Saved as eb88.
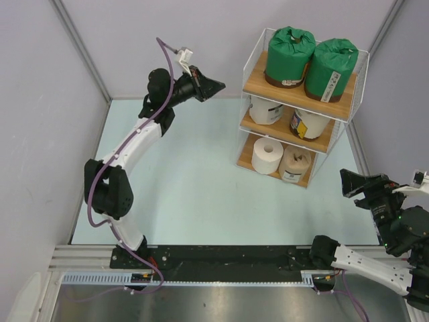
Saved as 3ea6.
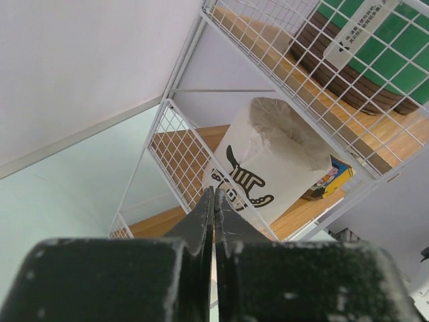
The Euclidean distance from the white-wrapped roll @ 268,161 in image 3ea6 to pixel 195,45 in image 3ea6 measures sixty-six centimetres.
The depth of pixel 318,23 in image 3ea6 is twenty-one centimetres.
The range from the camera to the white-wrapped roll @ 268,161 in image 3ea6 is twenty-two centimetres.
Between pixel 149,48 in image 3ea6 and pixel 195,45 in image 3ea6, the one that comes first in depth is pixel 149,48 in image 3ea6.
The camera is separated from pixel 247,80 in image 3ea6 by seventy-six centimetres.
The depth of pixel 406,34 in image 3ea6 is seventeen centimetres.
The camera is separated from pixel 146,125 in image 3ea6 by seventy-two centimetres.
